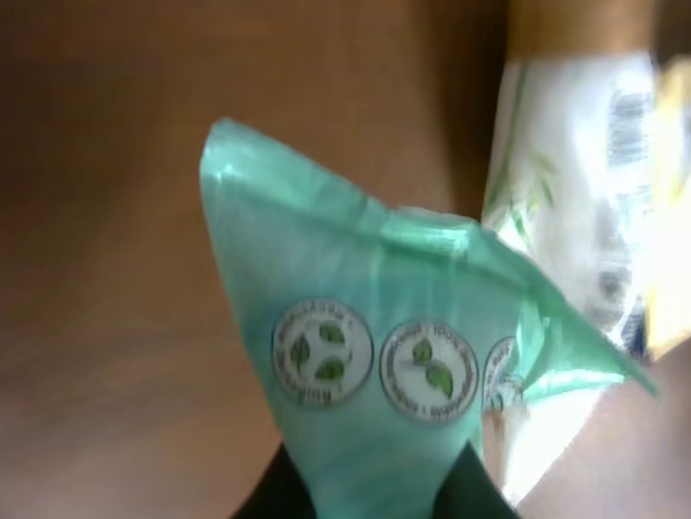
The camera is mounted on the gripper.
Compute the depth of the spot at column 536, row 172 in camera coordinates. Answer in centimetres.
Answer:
about 17.5 cm
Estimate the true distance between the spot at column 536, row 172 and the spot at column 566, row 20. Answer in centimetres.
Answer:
about 5.4 cm
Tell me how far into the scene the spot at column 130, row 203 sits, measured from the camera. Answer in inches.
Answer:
about 7.3 in
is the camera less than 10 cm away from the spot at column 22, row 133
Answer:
no
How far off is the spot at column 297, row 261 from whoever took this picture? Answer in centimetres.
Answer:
about 7.2 cm
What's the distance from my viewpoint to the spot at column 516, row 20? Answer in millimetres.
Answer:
about 179 mm
